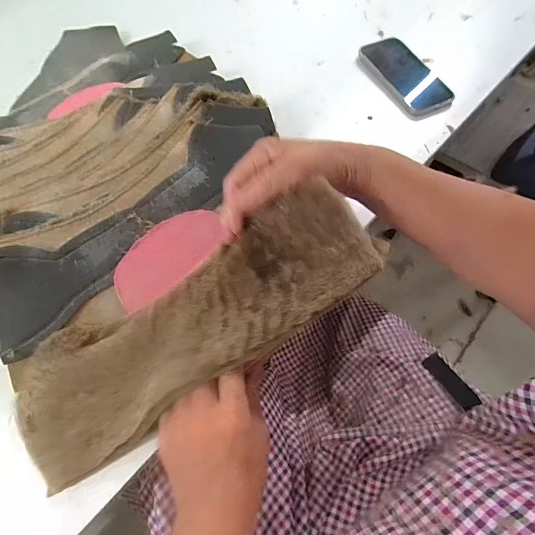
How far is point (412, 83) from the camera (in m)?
0.502
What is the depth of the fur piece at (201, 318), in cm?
29.0
